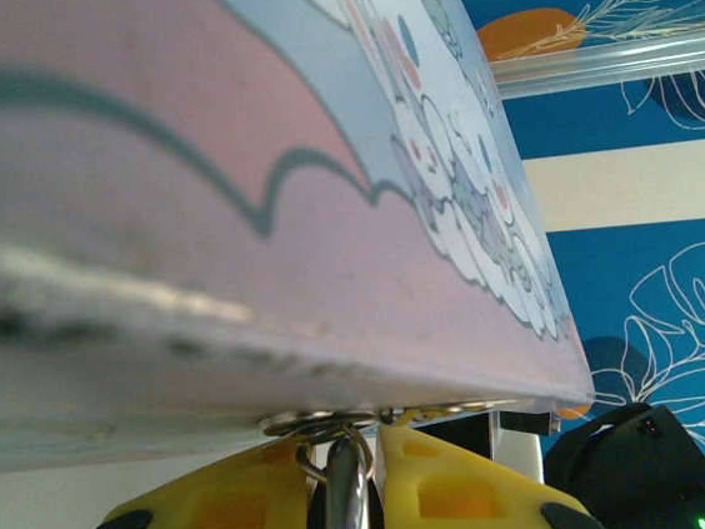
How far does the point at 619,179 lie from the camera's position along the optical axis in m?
0.697

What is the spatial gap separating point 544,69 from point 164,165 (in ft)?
2.567

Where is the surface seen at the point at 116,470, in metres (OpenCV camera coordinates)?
(-0.072, 0.063, 0.147)

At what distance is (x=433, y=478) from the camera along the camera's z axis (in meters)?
0.072

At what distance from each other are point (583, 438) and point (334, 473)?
0.667 ft

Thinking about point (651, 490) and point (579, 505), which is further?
point (651, 490)

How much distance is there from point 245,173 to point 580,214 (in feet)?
2.416

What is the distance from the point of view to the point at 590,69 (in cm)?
70.8

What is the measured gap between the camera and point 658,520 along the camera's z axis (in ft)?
0.656

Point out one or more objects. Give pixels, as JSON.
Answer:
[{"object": "wire ring", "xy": [334, 425]}]

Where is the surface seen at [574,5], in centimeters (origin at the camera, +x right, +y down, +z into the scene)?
(27.1, -31.6, 60.7)

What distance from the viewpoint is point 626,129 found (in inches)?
27.75

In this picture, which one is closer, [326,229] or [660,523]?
[326,229]

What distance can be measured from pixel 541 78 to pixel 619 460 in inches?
25.05

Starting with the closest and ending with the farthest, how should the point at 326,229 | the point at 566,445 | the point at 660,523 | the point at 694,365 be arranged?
1. the point at 326,229
2. the point at 660,523
3. the point at 566,445
4. the point at 694,365

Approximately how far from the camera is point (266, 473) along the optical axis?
0.073 m

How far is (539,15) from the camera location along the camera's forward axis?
0.621 m

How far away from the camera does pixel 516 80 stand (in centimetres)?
72.2
